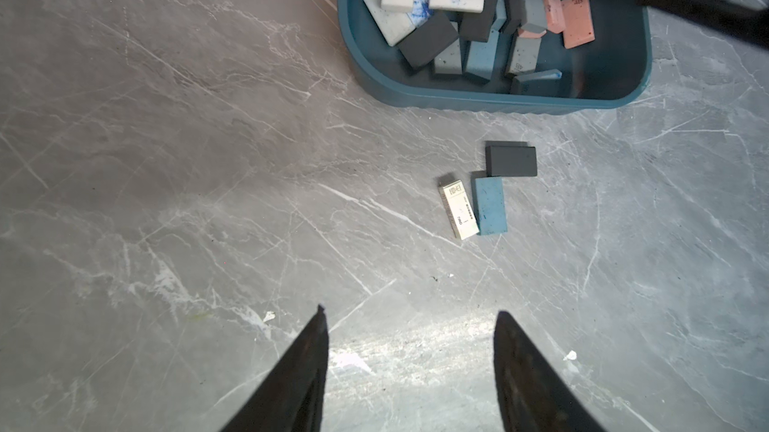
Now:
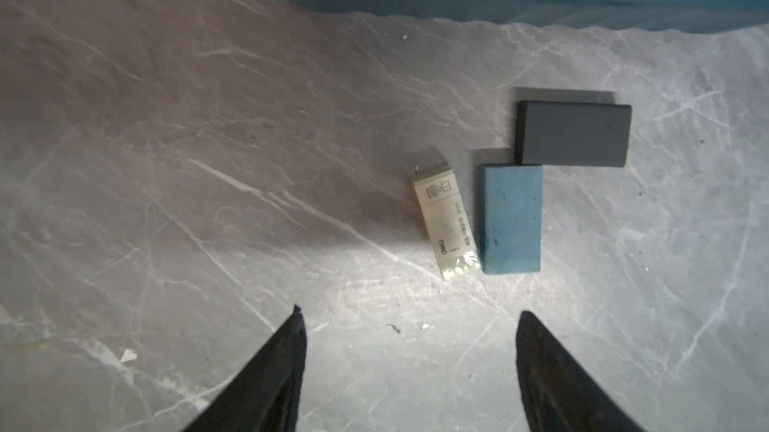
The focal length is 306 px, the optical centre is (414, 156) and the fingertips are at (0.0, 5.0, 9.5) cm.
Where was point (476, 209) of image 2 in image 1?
[473, 200]
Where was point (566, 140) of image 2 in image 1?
[510, 164]
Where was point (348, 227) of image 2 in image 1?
[406, 218]
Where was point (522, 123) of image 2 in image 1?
[489, 158]
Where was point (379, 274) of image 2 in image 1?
[423, 244]
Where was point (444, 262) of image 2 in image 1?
[460, 231]
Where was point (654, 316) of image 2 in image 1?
[566, 258]
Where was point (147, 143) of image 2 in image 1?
[294, 176]
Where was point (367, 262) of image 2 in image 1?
[417, 238]
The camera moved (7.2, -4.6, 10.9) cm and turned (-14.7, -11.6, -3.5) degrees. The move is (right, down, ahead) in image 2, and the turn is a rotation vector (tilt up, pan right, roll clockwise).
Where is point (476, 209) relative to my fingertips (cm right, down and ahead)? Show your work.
Same point in image 1: (473, 200)
Lens distortion: small
Without the rotation = (473, 200) rotated by (14.7, 11.6, 3.5) degrees = (540, 127)
Parallax in y = 127 − 209 = -82 px
Pixels from centre = 127 − 156 = -29 px
Depth = (focal length × move down − pixels from centre × move ahead) / parallax = (306 × (-4.6) − (-29) × 10.9) / (-82) = (-1407.6 − (-316.1)) / (-82) = -1091.5 / (-82) = 13.3 cm
Right of the camera ≈ 2.7 cm
Down from the camera ≈ 2.1 cm
From the fingertips = (right, down, depth) − fingertips = (2.7, 2.1, 13.3) − (0.0, 5.0, 9.5) = (2.7, -2.9, 3.8) cm
Between the fingers? no
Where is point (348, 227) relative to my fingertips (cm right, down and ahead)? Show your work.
Same point in image 1: (406, 218)
Lens distortion: small
Without the rotation = (406, 218) rotated by (14.7, 11.6, 3.5) degrees = (467, 140)
Parallax in x = 467 − 348 = 119 px
Pixels from centre = 467 − 414 = 53 px
Depth = (focal length × move right − pixels from centre × move ahead) / parallax = (306 × 7.2 − 53 × 10.9) / 119 = (2203.2 − 577.7) / 119 = 1625.5 / 119 = 13.7 cm
Right of the camera ≈ -2.9 cm
Down from the camera ≈ 3.0 cm
From the fingertips = (right, down, depth) − fingertips = (-2.9, 3.0, 13.7) − (0.0, 5.0, 9.5) = (-2.9, -2.0, 4.2) cm
Between the fingers? no
